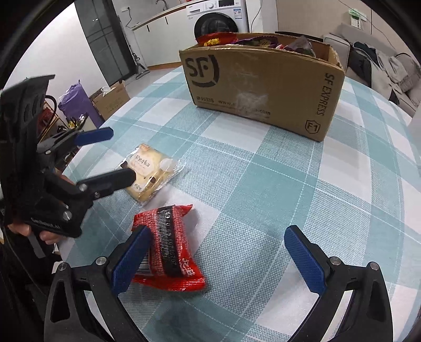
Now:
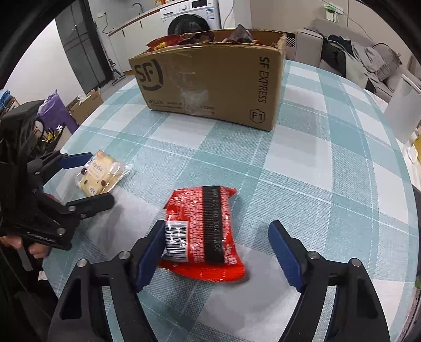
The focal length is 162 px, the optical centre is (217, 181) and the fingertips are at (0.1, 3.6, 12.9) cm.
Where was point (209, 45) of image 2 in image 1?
[277, 51]
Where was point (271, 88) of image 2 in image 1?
[330, 103]
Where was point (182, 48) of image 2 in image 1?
[247, 48]
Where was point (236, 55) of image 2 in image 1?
[303, 67]
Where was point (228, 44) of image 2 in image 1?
[296, 54]
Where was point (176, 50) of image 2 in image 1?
[241, 50]
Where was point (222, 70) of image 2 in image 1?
[287, 78]
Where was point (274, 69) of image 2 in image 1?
[336, 87]
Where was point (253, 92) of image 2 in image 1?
[313, 104]
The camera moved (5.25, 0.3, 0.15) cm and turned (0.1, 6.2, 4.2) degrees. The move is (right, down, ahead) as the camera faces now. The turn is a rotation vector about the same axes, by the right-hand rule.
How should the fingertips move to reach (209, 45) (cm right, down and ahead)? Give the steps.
Match in image 1: (277, 51)
Lens distortion: too large to triangulate
Depth ≈ 13.5 cm
Right of the camera ≈ -1.0 cm
Down from the camera ≈ -15.5 cm
From the fingertips = (right, down, depth) - fingertips = (-1.0, -15.5, 13.5) - (0.1, 3.6, 12.9) = (-1.1, -19.1, 0.6) cm
Would the fingertips close on that exact spot? no
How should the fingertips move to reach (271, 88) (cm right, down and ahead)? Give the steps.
Match in image 1: (330, 103)
Lens distortion: too large to triangulate
Depth ≈ 15.8 cm
Right of the camera ≈ 6.2 cm
Down from the camera ≈ -10.8 cm
From the fingertips = (right, down, depth) - fingertips = (6.2, -10.8, 15.8) - (0.1, 3.6, 12.9) = (6.1, -14.4, 2.9) cm
Would the fingertips close on that exact spot? no
